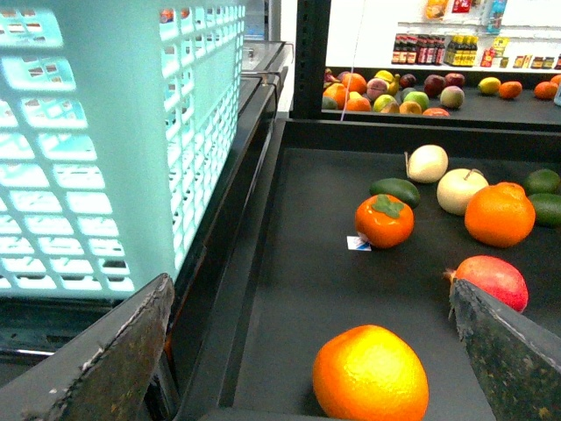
dist the orange at pixel x=371, y=373 to the mint basket at pixel x=105, y=141?
1) 12.9cm
2) 52.0cm
3) 25.9cm
-> 3) 25.9cm
quick q: the surface at x=60, y=274 under 50cm from the cam?
1) No
2) Yes
-> 2) Yes
Give me the range from the camera to the mint basket at pixel x=105, y=141.
1) 15.6cm
2) 7.8cm
-> 1) 15.6cm
Distance of the orange at pixel x=371, y=373 from camera < 10cm?
1) Yes
2) No
-> 2) No
